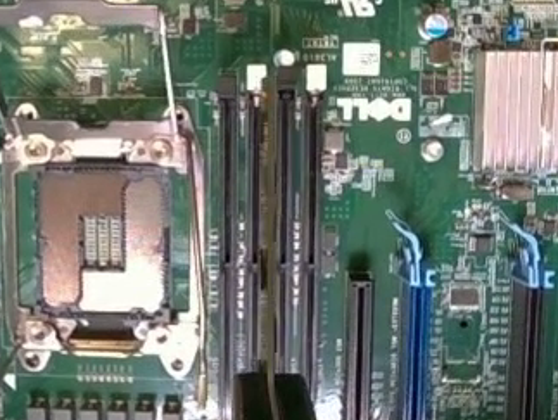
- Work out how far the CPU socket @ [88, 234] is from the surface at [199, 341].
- I'd say 5.9 cm.
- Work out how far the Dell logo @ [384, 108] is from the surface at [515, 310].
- I'd say 9.0 cm.
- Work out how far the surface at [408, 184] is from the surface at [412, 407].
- I'd say 8.4 cm.
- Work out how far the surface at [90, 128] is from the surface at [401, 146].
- I'd say 11.3 cm.
